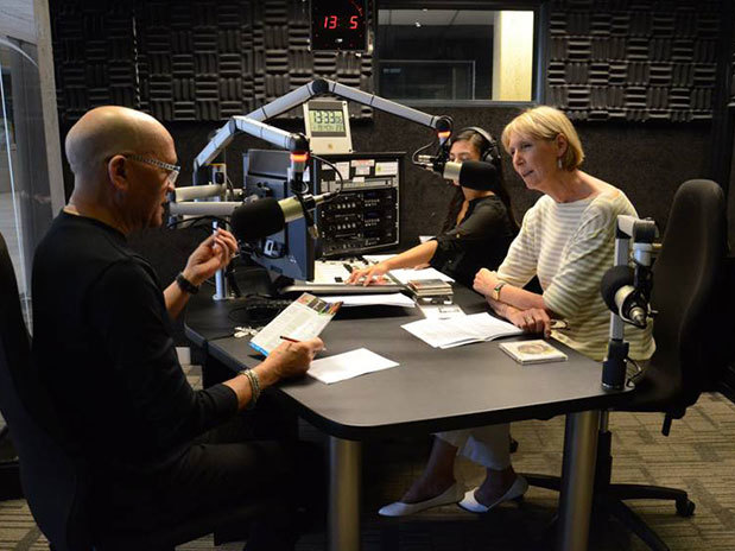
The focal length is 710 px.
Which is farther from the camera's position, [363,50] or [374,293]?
[363,50]

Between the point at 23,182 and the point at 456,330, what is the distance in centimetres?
185

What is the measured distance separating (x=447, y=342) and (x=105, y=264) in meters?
0.96

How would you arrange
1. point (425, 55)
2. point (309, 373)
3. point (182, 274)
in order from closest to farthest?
1. point (309, 373)
2. point (182, 274)
3. point (425, 55)

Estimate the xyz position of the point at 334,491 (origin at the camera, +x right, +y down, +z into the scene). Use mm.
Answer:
(-76, 495, 1630)

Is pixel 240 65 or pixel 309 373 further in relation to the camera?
pixel 240 65

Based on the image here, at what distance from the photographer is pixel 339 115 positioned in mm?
3067

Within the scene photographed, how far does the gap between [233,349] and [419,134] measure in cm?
229

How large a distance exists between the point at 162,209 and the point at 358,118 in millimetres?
2319

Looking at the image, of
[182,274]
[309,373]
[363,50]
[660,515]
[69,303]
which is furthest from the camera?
[363,50]

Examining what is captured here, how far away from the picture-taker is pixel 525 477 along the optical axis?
2567 mm

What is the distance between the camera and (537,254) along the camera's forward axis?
2.47 metres

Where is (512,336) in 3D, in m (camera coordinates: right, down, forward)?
(0.42, 0.18, 2.06)

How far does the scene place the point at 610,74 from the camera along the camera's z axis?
12.6 feet

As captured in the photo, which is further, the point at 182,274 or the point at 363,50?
the point at 363,50

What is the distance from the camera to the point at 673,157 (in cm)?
394

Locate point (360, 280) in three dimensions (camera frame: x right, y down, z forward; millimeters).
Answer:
(-25, 19, 2525)

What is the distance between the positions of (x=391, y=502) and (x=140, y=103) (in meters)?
2.49

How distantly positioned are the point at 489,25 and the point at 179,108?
112 inches

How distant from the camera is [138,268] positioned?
4.59 feet

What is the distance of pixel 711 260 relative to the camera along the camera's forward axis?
2057mm

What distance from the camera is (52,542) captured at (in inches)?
58.8

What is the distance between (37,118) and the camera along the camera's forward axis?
276 cm
